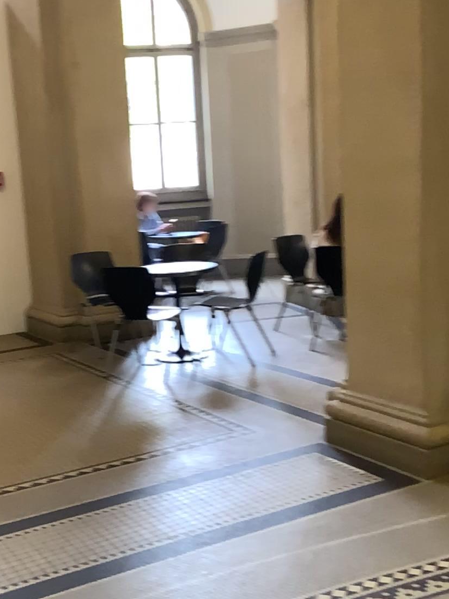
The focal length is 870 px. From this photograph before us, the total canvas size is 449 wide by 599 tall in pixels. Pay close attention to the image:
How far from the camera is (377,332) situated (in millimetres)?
4308

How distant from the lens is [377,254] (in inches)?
166

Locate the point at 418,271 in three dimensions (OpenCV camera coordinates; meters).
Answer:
(0.87, -0.13, 4.01)

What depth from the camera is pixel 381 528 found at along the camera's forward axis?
3.48 m

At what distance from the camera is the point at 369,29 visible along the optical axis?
4.04 metres

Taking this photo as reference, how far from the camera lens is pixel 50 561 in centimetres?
329

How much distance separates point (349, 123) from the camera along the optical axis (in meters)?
4.25

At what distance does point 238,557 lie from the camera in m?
3.27

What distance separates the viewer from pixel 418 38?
3.90 meters

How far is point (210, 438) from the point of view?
4.71 metres
